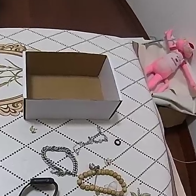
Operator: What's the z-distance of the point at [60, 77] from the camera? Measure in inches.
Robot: about 18.8 in
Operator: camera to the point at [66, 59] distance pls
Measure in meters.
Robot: about 0.448 m
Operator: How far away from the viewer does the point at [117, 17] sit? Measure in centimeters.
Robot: about 154.3 cm
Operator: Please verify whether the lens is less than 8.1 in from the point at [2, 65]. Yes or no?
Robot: no
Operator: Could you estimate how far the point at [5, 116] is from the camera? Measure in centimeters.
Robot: about 38.8 cm
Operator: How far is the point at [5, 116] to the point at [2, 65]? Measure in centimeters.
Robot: about 13.6 cm
